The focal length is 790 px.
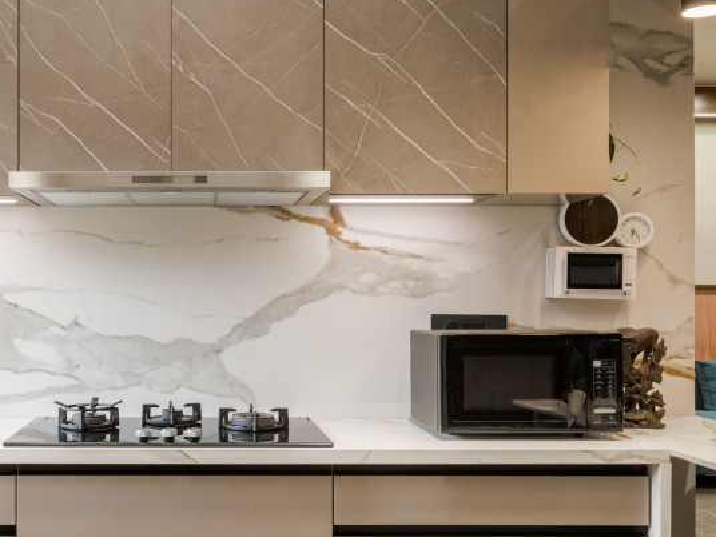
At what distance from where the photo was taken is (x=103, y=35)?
2455 millimetres

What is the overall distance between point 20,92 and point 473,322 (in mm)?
1715

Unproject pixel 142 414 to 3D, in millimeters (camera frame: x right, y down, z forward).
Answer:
(-690, 468, 2439)

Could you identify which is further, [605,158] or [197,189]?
[605,158]

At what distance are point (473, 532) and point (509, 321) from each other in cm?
95

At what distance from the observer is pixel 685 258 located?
3206 millimetres

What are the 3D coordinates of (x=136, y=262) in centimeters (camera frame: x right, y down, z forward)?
(-81, -2, 280)

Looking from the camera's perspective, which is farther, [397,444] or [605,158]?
[605,158]

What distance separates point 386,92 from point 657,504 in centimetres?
144

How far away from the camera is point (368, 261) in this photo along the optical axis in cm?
297

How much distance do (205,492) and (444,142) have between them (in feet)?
4.36

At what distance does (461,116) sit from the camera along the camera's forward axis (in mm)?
2677

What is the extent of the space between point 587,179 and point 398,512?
4.10ft

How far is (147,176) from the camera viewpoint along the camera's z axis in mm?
2248

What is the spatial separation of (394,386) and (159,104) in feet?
4.29

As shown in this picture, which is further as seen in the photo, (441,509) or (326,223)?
(326,223)

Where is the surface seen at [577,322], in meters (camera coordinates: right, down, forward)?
(0.77, 0.20, 3.11)

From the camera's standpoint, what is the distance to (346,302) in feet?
9.66

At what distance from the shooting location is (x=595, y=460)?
236 cm

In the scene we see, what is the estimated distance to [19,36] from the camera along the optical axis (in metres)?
2.40

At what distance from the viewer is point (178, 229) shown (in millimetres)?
2832
